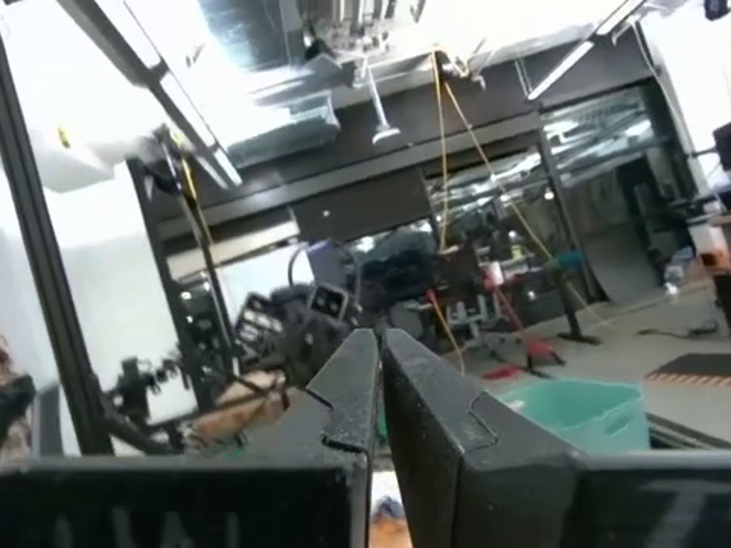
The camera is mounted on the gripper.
Along the viewing direction, how far away is the surface at (427, 215)?
Answer:
16.1 ft
What's the depth of the surface at (300, 127) in this frame?
Answer:
14.5 ft
Range to the surface at (82, 157)?
Answer:
10.0 ft
Guess how far the surface at (119, 149) is from the lens.
Answer:
10.9 ft
Between the surface at (401, 73) and the surface at (599, 206), what's the distance?
Answer:
7.8 ft
The surface at (442, 189) — depth?
Answer:
16.2 ft
